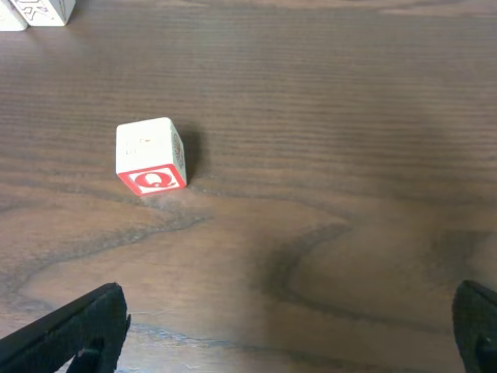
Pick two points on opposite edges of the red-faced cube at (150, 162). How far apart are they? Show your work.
Real span ≈ 4.2 cm
Edges: (143, 120), (156, 193)
Apparent span = sqrt((156 - 143)^2 + (193 - 120)^2) = 74 px
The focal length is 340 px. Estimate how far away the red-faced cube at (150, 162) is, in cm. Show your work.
Distance = focal length * real span / apparent span = 340 * 4.2 / 74 = 19.3 cm
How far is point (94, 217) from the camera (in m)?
0.192
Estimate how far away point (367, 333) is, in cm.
16.5
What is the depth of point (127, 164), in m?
0.173
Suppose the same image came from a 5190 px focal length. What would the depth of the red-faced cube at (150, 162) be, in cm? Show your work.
Distance = focal length * real span / apparent span = 5190 * 4.2 / 74 = 294.6 cm
